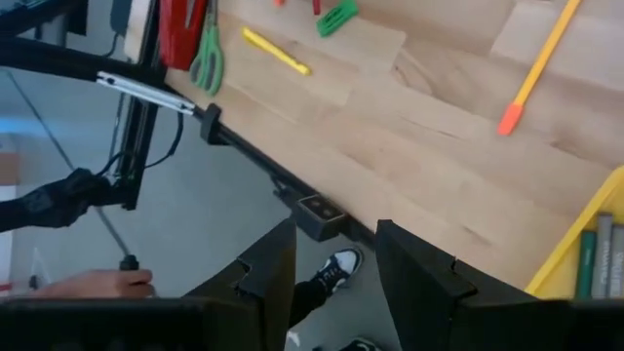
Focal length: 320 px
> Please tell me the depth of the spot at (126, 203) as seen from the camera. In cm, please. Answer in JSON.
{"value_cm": 65.6}
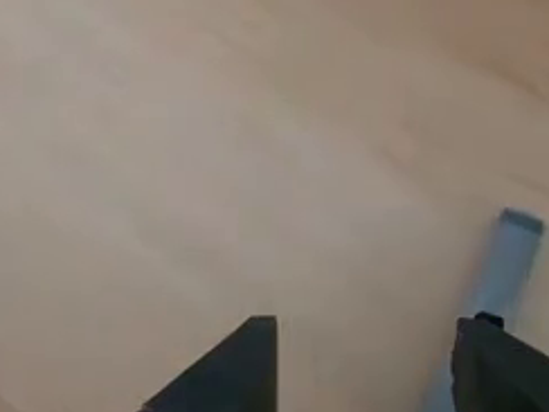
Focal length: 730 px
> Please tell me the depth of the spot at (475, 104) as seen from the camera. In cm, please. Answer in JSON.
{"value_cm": 13.2}
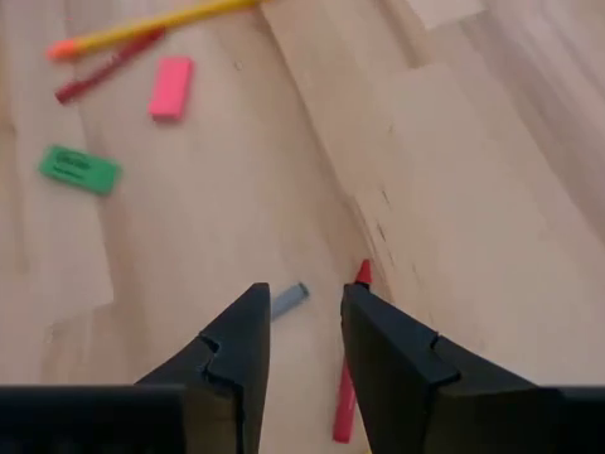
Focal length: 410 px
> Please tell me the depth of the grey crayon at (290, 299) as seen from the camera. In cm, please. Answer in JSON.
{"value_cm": 21.2}
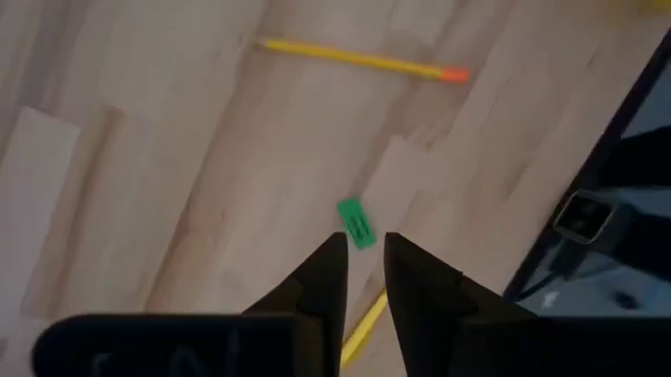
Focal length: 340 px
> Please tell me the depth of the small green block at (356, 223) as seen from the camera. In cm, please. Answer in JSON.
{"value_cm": 31.6}
